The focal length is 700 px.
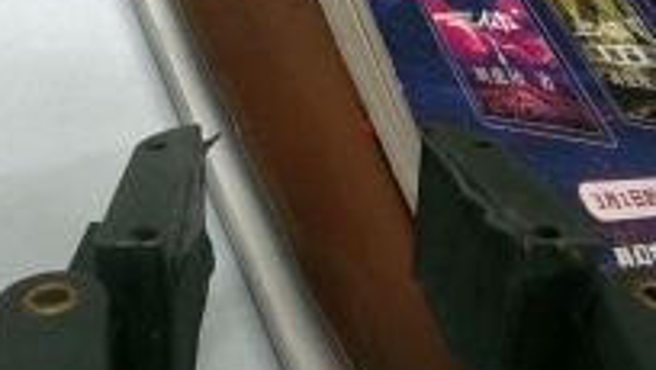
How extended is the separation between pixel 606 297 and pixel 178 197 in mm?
46

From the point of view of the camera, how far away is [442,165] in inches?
3.68

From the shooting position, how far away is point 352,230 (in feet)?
0.477

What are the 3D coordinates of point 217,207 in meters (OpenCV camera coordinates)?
(-0.023, 0.004, 0.140)

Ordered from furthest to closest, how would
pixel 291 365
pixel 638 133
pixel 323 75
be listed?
pixel 638 133, pixel 323 75, pixel 291 365

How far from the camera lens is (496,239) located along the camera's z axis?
78 millimetres

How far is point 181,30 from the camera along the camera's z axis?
15.6 cm

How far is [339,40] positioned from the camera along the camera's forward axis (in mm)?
174

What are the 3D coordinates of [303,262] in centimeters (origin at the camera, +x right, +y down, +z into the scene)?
(-0.5, 1.4, 13.4)

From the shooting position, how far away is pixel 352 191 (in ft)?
0.495

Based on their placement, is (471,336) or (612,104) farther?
(612,104)

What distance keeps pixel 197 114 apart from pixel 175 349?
0.078 m

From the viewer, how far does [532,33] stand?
0.640 feet

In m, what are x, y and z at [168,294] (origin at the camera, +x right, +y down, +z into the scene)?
(-0.017, 0.011, 0.072)

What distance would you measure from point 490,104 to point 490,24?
0.031 metres

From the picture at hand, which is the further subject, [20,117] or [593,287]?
[20,117]

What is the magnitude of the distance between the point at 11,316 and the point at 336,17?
128 millimetres

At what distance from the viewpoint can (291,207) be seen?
14.1 centimetres

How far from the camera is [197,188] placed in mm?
91

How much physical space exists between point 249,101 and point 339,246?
38mm

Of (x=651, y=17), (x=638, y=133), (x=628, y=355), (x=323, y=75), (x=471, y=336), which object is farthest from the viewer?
(x=651, y=17)

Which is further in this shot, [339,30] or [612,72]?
[612,72]

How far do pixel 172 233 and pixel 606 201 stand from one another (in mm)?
125
